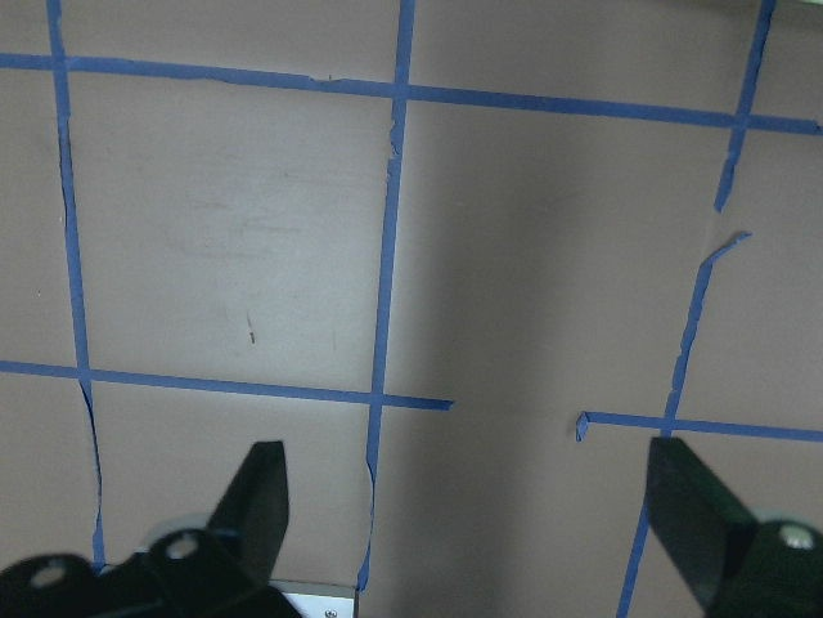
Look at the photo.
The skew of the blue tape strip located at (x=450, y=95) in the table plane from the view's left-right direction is 4°.
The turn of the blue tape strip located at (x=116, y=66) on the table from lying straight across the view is 5°.
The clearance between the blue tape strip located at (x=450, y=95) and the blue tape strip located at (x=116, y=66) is 1.1 centimeters.
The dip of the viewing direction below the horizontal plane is 71°.
